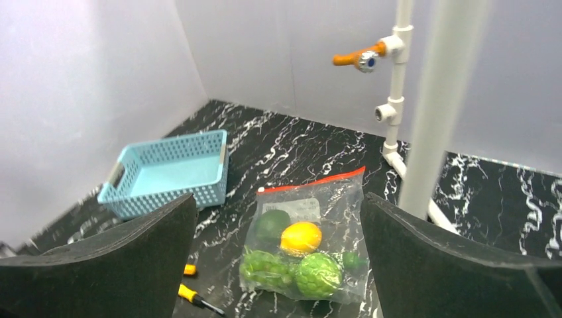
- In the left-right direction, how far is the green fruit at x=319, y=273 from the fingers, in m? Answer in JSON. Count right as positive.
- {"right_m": 0.062}
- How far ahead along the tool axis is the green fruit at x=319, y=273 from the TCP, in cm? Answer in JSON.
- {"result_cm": 7.4}
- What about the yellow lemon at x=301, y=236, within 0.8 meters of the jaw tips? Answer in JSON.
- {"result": true}
